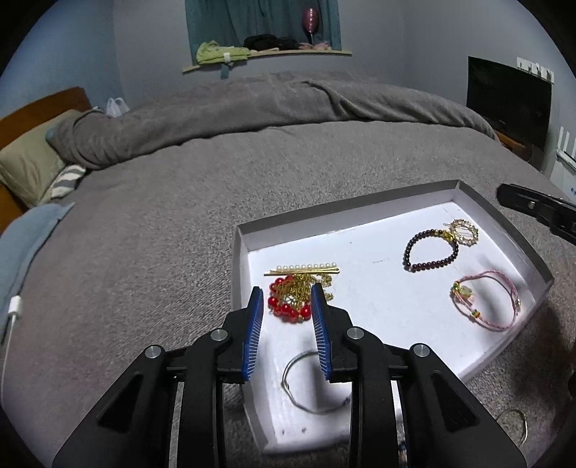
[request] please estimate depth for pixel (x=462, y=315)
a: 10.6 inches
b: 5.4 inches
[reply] b: 5.4 inches
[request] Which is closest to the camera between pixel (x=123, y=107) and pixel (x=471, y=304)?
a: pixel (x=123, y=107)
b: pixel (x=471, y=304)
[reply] b: pixel (x=471, y=304)
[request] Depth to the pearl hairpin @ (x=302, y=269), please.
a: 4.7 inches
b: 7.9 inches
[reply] b: 7.9 inches
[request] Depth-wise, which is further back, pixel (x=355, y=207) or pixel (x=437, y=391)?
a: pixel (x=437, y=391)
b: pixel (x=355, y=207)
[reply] b: pixel (x=355, y=207)
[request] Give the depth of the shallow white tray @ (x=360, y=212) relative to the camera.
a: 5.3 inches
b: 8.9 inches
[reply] b: 8.9 inches
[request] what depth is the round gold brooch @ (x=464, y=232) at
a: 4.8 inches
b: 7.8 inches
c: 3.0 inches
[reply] b: 7.8 inches
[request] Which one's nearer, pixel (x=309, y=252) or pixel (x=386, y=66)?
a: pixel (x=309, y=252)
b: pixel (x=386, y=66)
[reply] a: pixel (x=309, y=252)
